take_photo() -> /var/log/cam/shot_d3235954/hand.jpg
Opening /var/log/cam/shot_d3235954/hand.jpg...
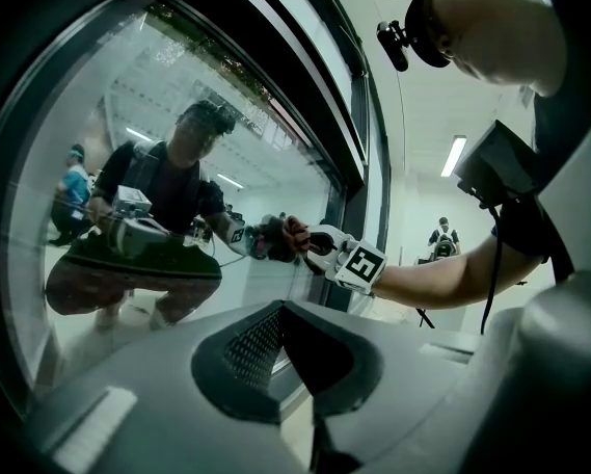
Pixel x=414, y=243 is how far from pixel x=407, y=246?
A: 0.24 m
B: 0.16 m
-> B
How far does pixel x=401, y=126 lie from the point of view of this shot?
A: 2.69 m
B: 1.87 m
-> B
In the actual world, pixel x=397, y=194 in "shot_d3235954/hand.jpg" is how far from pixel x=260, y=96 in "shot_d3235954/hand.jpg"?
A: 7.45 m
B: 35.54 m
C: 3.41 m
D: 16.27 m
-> C
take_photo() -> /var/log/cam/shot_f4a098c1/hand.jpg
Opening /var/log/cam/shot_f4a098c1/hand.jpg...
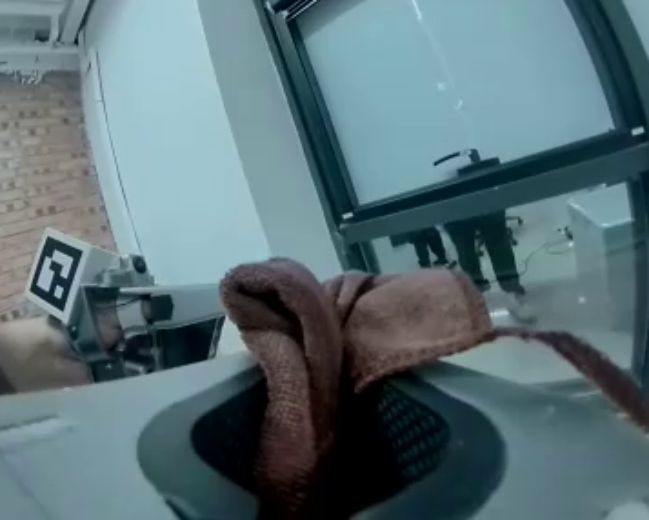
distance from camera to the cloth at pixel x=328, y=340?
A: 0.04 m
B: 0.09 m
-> B
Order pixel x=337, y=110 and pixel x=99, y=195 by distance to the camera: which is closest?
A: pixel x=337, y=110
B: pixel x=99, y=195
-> A
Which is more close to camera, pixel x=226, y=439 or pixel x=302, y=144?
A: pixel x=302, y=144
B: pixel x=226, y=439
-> B
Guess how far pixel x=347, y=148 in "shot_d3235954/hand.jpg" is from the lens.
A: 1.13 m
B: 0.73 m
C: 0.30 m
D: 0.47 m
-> D
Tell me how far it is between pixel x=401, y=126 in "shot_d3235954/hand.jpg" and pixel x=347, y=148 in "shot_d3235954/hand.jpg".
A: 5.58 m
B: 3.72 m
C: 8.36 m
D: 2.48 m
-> D
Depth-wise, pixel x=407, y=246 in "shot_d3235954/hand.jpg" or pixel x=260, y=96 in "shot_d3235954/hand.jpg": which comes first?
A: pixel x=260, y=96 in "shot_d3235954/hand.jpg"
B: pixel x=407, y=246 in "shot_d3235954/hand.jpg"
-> A
